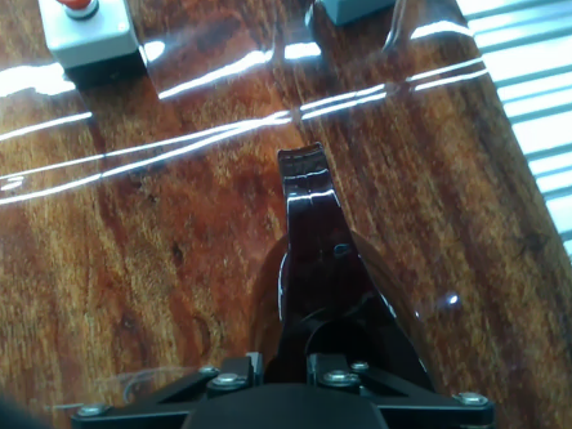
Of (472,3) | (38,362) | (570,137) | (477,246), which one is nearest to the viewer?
(38,362)

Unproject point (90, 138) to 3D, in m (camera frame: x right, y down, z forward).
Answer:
(-0.184, -0.072, 0.551)

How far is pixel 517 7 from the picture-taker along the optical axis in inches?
23.97

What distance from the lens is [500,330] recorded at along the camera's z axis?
1.647ft

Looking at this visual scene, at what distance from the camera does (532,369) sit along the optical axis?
0.49 m

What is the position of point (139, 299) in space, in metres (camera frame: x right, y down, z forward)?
(-0.126, 0.073, 0.505)

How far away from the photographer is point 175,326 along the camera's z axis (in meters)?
0.50

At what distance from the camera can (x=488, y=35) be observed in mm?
598

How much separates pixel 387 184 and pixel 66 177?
0.972 feet

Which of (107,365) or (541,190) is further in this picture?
(541,190)

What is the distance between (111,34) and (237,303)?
25.8cm

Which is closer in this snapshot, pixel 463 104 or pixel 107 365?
pixel 107 365

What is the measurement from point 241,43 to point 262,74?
42 millimetres

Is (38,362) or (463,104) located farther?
(463,104)

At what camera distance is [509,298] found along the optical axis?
51.1 centimetres

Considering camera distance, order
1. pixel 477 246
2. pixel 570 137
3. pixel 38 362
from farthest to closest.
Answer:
pixel 570 137 → pixel 477 246 → pixel 38 362

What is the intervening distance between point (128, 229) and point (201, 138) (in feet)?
0.36

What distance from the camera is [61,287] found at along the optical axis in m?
0.51

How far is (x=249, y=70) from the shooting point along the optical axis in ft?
1.90

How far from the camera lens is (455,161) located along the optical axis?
55.1 cm

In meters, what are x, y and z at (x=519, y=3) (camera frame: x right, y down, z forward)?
(0.247, -0.223, 0.611)

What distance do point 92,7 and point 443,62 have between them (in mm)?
338

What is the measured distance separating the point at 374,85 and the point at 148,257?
27.3 cm
